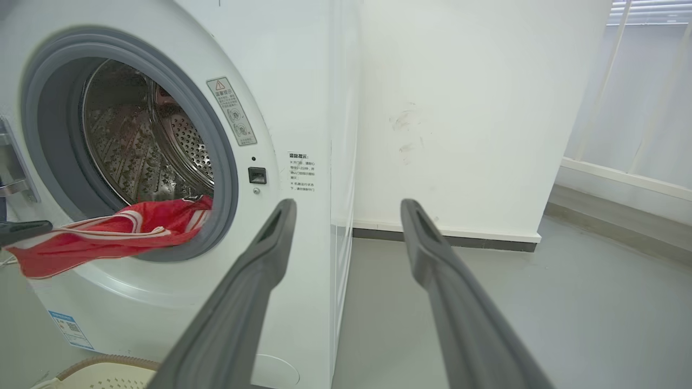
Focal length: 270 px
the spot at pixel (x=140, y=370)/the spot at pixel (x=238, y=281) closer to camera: spot at pixel (x=238, y=281)
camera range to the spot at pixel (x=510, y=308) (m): 0.762
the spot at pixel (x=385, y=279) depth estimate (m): 0.866
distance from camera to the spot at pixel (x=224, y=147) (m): 0.341
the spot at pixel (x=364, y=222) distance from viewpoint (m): 1.046
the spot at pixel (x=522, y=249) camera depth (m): 1.001
